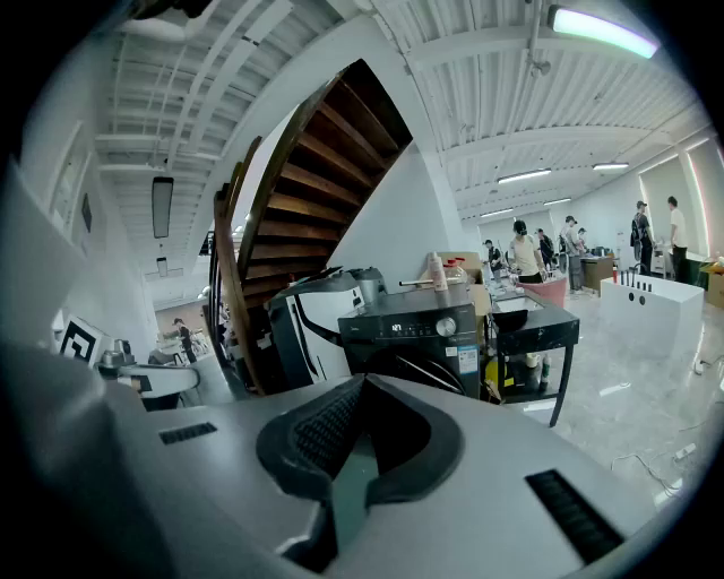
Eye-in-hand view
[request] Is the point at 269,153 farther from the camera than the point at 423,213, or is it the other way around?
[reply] The point at 423,213.
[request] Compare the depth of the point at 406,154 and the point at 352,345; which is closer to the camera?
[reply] The point at 352,345.
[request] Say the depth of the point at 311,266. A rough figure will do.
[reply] 2.3 m.
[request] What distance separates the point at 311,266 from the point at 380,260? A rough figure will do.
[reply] 1.0 m.
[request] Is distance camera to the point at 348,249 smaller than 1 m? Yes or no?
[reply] No.
